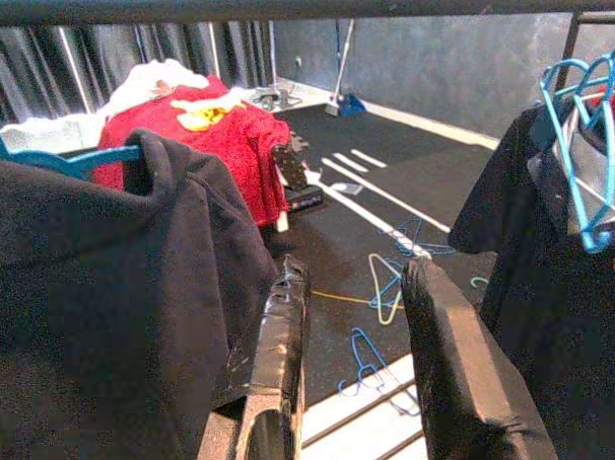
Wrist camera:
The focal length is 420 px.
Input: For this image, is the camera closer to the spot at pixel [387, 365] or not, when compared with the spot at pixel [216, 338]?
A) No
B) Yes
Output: A)
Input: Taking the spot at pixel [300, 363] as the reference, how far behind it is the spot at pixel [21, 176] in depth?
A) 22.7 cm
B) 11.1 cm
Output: B)
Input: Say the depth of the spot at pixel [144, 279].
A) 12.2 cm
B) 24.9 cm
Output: B)
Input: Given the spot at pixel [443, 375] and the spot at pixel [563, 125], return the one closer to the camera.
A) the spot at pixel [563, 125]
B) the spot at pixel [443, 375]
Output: B)
